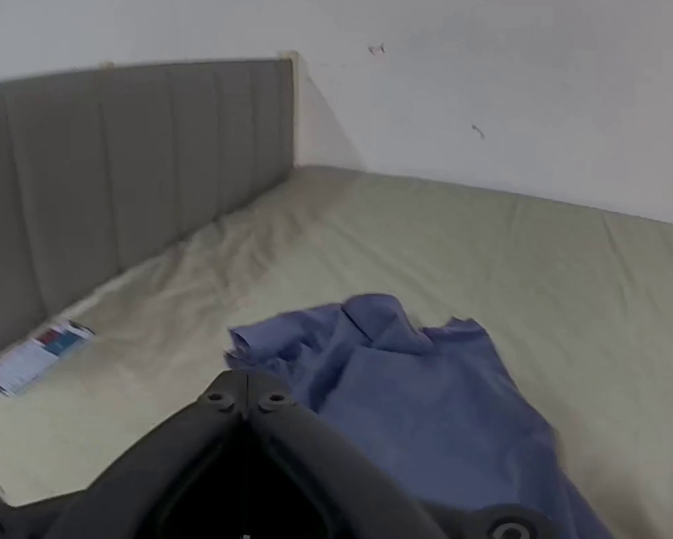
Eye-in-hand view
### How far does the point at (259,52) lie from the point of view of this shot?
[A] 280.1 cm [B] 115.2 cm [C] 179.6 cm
B

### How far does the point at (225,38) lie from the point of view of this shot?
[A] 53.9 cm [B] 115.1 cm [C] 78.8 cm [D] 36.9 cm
B

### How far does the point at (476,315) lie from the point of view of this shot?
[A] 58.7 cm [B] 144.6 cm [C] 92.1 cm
A

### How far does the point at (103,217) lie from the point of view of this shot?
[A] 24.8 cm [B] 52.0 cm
B

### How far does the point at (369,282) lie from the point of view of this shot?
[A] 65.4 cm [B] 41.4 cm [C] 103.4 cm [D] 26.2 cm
A

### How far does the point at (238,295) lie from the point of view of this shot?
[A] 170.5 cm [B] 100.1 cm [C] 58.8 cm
C

